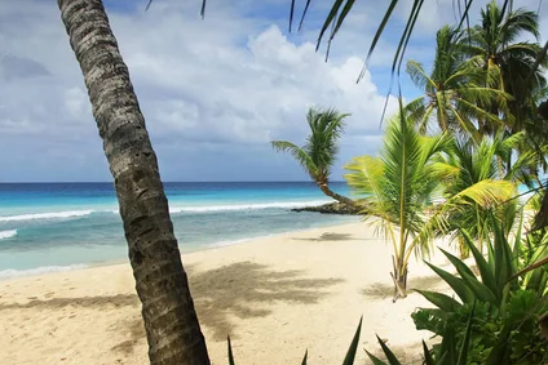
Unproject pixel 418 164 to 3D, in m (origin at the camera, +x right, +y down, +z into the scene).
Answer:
(2.40, -0.30, 8.25)

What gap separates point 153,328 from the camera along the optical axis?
11.1 ft

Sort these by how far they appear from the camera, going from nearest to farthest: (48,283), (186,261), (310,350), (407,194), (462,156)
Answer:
(310,350), (407,194), (462,156), (48,283), (186,261)

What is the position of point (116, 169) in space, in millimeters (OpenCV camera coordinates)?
(-1060, -89, 3486)

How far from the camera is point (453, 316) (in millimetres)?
1626

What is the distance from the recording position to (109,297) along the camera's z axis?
10.1 metres

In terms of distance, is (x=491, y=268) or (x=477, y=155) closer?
(x=491, y=268)

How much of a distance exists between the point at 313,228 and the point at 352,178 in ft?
54.3

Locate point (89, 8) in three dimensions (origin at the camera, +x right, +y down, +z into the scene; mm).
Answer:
(-1368, -1302, 3829)

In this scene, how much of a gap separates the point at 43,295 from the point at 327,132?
37.3 feet

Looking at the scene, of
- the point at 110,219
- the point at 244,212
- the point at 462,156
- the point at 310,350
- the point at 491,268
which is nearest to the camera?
the point at 491,268

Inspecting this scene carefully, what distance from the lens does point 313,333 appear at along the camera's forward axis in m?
7.17

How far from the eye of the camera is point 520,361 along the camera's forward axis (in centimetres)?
126

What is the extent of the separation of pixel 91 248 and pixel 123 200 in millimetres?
16803

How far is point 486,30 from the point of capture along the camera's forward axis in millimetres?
23189

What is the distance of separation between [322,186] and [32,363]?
12.1 metres

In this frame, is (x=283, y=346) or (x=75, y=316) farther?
(x=75, y=316)

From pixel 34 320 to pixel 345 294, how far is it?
539cm

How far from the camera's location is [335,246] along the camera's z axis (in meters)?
16.9

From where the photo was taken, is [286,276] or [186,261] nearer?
[286,276]

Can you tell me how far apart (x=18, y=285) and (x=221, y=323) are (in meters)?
6.09

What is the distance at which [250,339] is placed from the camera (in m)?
7.12

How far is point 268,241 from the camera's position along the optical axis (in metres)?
18.9
